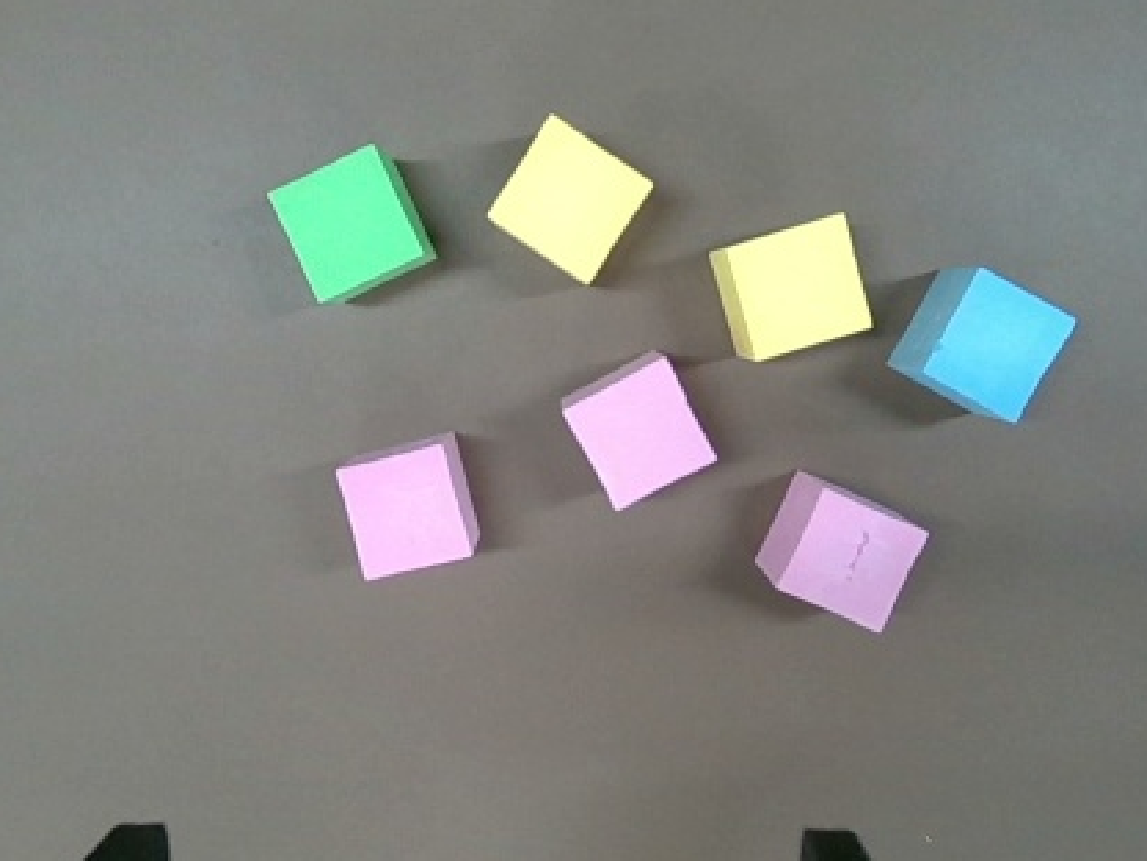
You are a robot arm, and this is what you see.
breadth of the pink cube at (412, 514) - 6.4 centimeters
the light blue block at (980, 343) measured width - 7.3 centimeters
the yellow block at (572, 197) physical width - 6.1 centimeters
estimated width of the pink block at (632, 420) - 5.7 centimeters
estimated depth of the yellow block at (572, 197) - 53.8 centimeters
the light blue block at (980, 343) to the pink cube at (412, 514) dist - 30.7 centimeters
